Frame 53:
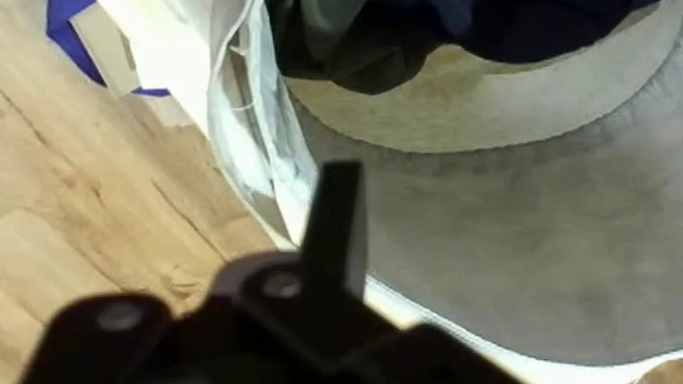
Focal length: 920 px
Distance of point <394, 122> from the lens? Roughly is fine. Point <394, 122> sits about 63 cm away.
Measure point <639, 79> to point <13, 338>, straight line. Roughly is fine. I'd say 108 cm.
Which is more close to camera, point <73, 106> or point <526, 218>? It looks like point <526, 218> is nearer.
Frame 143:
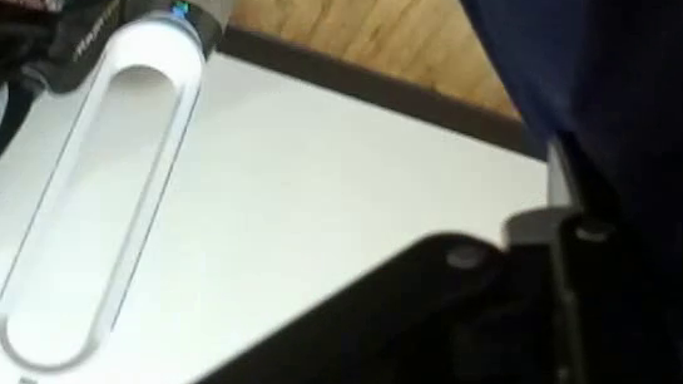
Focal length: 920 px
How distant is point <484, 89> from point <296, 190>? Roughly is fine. 59 cm or so.
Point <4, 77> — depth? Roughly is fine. About 202 cm from the camera.
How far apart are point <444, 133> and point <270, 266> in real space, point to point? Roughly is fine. Approximately 58 cm.
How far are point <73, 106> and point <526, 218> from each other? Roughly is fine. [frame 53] Estimated: 80 cm.
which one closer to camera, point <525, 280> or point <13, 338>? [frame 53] It looks like point <525, 280> is nearer.
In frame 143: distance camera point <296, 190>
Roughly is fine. The camera is 219 cm from point <296, 190>.
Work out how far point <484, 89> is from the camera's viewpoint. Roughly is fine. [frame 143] Approximately 240 cm.
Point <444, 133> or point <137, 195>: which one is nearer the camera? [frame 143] Point <137, 195> is nearer the lens.
